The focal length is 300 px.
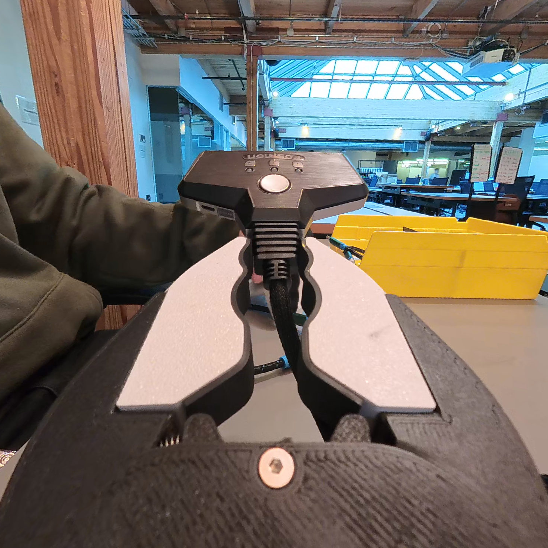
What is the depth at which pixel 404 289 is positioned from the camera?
1.465ft

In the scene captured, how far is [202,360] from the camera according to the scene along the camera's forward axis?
0.074 meters

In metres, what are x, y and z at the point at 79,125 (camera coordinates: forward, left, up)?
(0.781, 0.516, 0.397)

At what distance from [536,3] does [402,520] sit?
21.366 feet

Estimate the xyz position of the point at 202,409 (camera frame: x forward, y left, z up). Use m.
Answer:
(0.067, 0.016, -0.030)

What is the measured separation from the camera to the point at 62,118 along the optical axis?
30.58 inches

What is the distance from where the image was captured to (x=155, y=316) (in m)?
0.086

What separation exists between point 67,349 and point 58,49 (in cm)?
83.1

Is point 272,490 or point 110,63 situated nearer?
point 272,490

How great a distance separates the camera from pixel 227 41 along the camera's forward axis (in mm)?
4541

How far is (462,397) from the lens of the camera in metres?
0.066

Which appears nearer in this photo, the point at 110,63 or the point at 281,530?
the point at 281,530

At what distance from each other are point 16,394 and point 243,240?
0.859 feet

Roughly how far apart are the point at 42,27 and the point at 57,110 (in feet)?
0.618

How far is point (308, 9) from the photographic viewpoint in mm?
4247

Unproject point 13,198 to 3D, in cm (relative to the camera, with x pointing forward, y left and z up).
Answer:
(31.9, 27.9, 8.2)

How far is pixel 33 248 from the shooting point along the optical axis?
0.347 meters

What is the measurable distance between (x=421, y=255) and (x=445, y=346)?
1.268 ft

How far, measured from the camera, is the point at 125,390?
6.8 cm

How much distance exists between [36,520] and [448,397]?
0.256ft

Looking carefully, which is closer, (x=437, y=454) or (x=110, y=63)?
(x=437, y=454)
